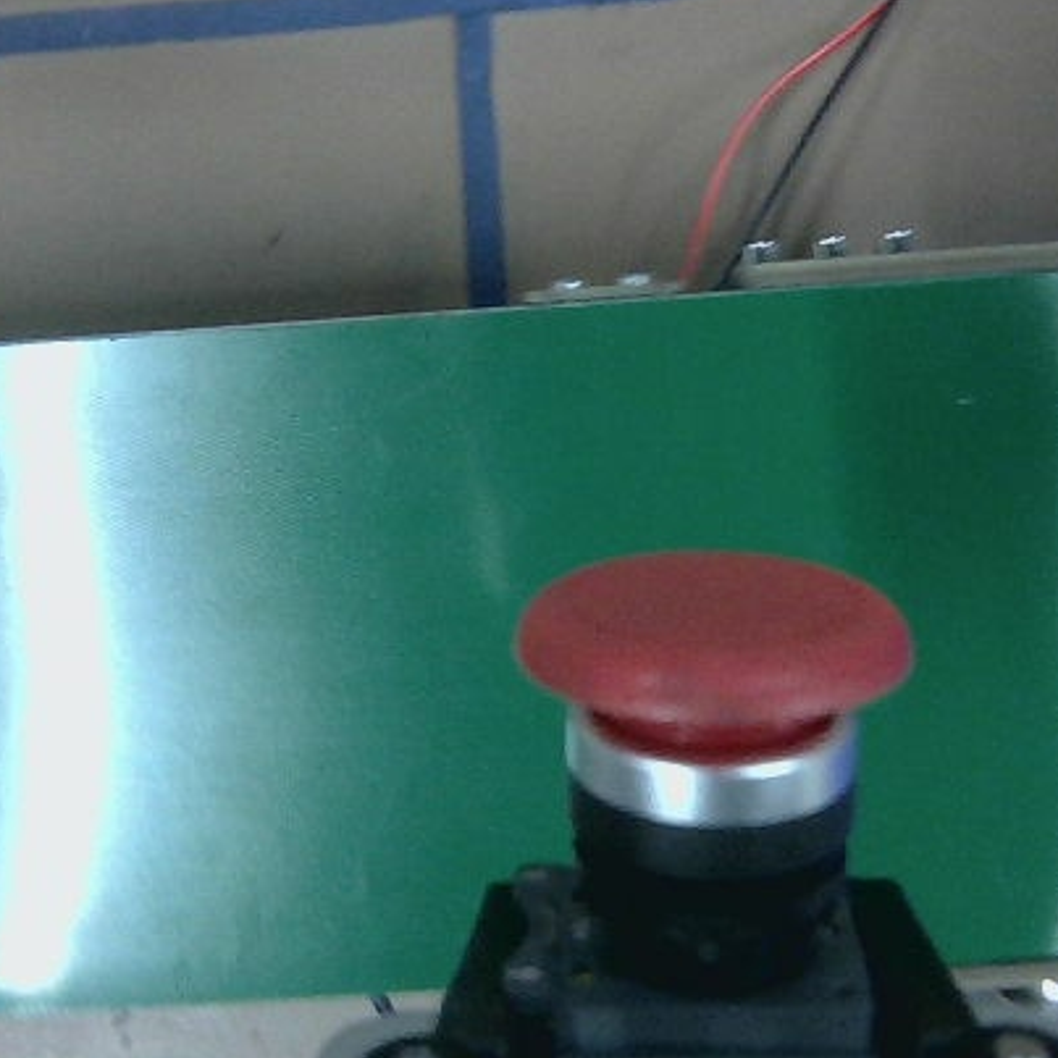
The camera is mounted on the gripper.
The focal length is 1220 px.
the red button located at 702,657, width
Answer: 4 cm
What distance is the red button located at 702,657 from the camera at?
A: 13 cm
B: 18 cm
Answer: A
